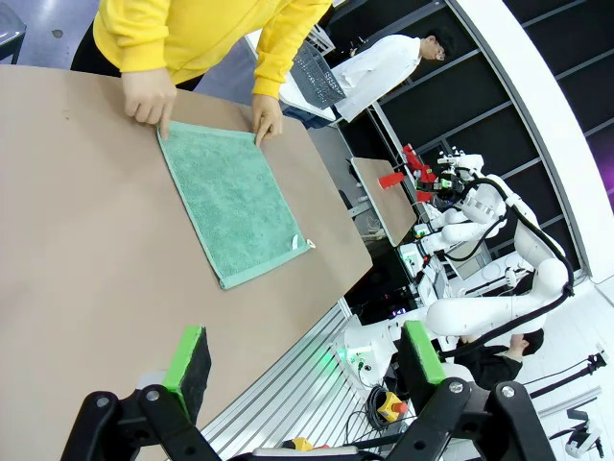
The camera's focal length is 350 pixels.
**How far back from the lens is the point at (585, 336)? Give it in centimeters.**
About 225.8 centimeters

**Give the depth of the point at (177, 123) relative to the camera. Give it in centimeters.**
About 63.3 centimeters

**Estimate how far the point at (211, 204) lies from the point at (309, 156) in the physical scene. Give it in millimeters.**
About 605 millimeters

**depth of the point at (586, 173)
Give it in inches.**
About 108.5 inches

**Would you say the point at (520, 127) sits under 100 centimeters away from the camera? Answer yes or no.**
No

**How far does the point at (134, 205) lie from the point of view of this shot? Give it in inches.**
About 18.8 inches

